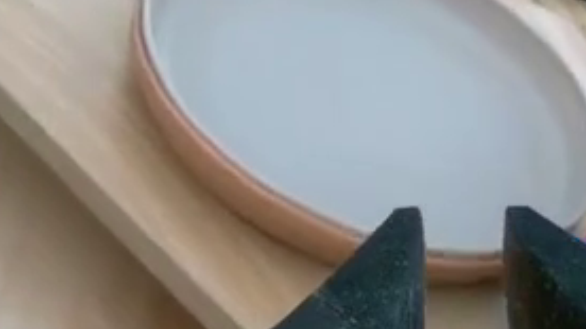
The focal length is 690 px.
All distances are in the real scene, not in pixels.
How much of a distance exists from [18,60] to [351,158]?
0.369ft

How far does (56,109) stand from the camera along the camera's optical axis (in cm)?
22.3

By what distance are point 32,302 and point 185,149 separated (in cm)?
6.7

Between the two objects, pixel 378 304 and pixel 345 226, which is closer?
pixel 378 304

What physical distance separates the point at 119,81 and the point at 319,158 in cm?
7.2

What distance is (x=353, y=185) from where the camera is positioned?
0.754ft

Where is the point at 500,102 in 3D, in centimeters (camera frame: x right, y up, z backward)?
(8.8, 2.6, -28.2)

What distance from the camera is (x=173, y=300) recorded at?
24.1cm

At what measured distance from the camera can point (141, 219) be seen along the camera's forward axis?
203 mm

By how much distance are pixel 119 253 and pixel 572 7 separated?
0.511m

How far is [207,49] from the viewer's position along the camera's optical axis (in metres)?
0.247

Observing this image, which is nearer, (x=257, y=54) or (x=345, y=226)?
(x=345, y=226)

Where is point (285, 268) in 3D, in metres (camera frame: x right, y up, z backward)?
(-0.001, -0.030, -0.206)

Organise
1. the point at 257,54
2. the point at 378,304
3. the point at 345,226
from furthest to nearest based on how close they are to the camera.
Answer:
the point at 257,54 → the point at 345,226 → the point at 378,304

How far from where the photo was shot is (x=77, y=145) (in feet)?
0.707

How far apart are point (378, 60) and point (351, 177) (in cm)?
7.2

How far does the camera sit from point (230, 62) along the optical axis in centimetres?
25.1

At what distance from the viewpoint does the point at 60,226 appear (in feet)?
0.816

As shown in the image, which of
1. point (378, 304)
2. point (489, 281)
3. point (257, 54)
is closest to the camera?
point (378, 304)

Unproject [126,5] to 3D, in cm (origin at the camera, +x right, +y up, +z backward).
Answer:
(-6.3, 6.2, -27.4)

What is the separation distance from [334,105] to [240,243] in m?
0.076

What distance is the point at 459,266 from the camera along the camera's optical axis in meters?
0.205
